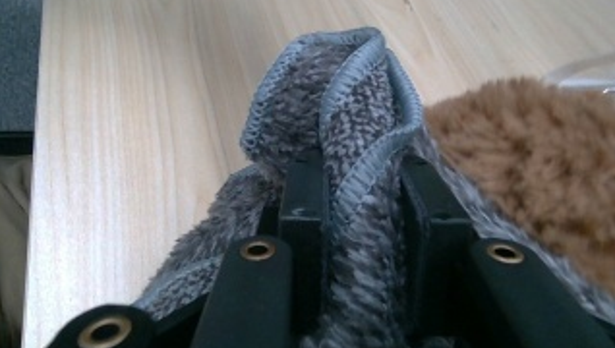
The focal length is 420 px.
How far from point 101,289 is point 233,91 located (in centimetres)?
12.4

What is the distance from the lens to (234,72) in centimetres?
25.0

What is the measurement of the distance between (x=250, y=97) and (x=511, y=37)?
0.835ft

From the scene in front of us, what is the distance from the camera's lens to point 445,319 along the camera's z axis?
76 mm

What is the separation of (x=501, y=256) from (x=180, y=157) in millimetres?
171

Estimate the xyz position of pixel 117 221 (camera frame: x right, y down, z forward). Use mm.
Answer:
(-82, 20, 184)

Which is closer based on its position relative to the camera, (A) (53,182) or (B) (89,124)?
(A) (53,182)

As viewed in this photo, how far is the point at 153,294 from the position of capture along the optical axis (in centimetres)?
8.8

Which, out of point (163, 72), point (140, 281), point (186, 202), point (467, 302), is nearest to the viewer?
point (467, 302)

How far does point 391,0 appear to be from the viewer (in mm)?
341

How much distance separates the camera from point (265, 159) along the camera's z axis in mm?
109

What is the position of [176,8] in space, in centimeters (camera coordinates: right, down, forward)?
(-8.4, -10.7, 26.8)

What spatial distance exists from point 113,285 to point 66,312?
0.058 ft

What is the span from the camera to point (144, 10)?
10.17 inches

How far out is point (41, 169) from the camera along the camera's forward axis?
0.616 ft

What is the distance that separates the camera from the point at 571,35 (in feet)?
1.292

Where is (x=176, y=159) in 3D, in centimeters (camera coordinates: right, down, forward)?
(-6.4, -0.7, 20.8)

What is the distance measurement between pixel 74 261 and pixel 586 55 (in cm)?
43.6

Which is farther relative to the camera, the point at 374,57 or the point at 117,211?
the point at 117,211

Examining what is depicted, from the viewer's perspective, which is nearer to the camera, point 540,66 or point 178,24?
point 178,24

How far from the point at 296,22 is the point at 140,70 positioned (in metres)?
0.116

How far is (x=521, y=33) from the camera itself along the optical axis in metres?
0.369

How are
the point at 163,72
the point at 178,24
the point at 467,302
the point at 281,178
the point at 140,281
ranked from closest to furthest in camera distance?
the point at 467,302 < the point at 281,178 < the point at 140,281 < the point at 163,72 < the point at 178,24
